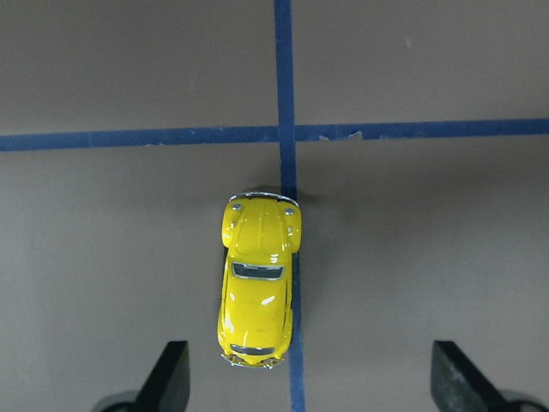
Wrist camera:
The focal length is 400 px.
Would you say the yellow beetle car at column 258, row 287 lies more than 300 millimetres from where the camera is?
nope

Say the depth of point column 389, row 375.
273 millimetres

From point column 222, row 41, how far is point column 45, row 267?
183 millimetres

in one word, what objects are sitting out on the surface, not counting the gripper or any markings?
car

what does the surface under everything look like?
plain grey with blue lines

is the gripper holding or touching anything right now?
no, it's empty

